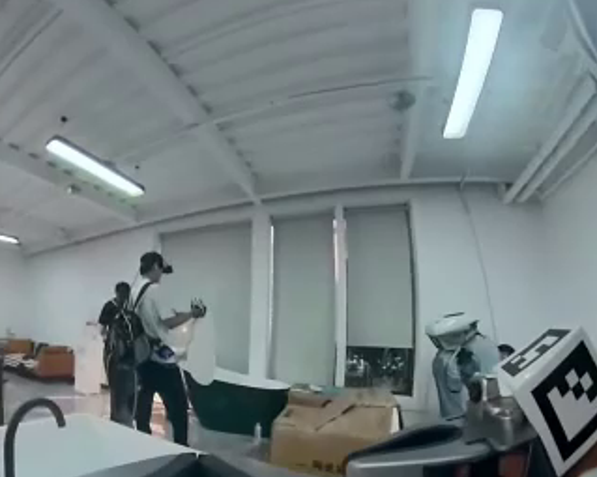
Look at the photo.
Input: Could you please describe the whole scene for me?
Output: This is a wide-angle view of a white room with a beamed ceiling, bright light fixtures and tall windows covered by blinds. People are standing on the left, one of them wearing a cap and a backpack, and there is orange-brown seating behind them. In the foreground are a cardboard box, a dark curved tap and a black-and-white patterned marker.
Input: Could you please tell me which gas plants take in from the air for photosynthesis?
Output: Carbon dioxide.
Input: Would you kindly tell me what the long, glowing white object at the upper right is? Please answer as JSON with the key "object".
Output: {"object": "ceiling light"}
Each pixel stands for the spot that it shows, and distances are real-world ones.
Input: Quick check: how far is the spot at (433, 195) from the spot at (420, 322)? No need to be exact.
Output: 1.6 m
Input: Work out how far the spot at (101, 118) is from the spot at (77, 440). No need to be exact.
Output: 2.7 m
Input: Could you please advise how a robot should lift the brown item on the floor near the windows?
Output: Support it from underneath, using both sides.
